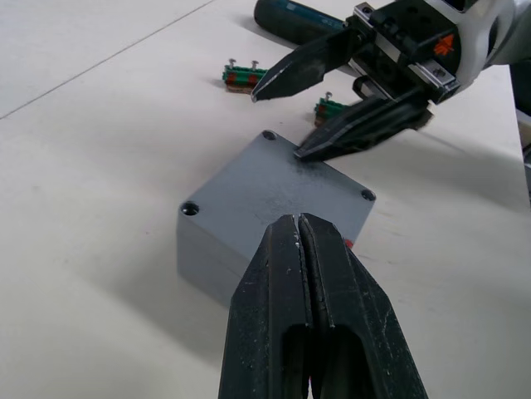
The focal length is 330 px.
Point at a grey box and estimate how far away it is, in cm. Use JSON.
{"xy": [207, 258], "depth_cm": 14.3}
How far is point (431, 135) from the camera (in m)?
0.31
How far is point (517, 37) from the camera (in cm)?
18.9
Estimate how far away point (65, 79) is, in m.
0.24
